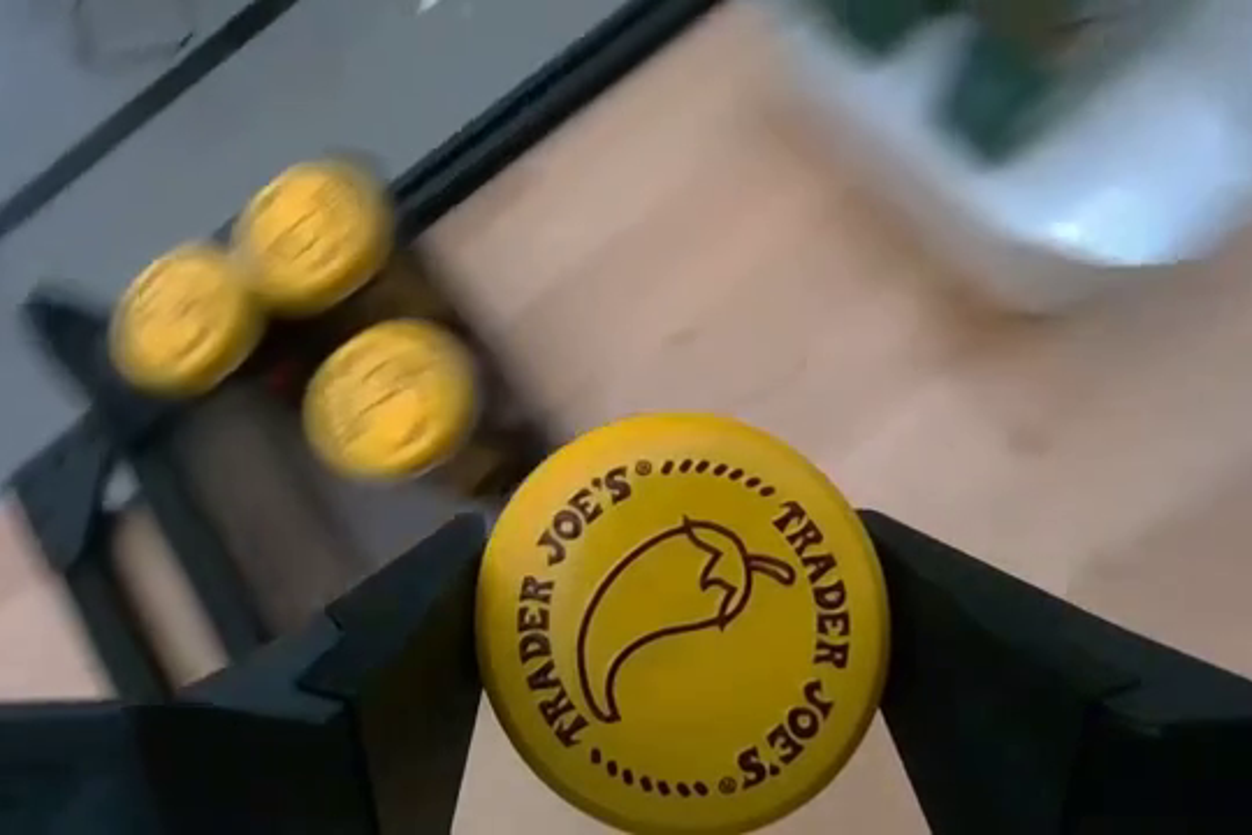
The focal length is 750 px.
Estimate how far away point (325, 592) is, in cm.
35.0
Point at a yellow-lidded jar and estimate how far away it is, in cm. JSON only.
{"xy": [682, 625], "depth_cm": 8.3}
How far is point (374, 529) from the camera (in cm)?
35.3
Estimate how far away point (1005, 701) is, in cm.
6.7
